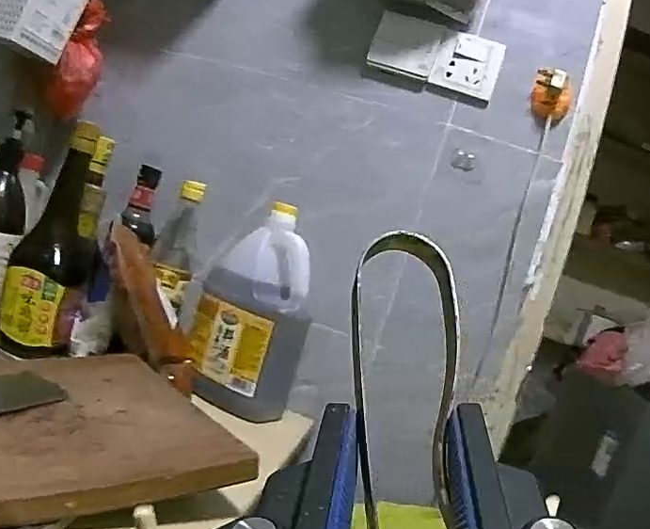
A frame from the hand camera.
Camera-to-surface at x=1, y=172 range? A rough figure will do. Tell me briefly. Approximately 615 millimeters.
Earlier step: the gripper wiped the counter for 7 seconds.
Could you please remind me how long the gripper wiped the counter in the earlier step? The gripper wiped the counter for 7 seconds.
I need to know which is nearer the camera, the surface at x=353, y=106 or the cutting board seen at x=17, y=451. Tell me briefly. The cutting board seen at x=17, y=451, it seems.
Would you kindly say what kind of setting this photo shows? A kitchen counter area.
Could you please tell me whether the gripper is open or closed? It is open.
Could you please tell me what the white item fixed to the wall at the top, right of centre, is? It is an electrical wall socket.
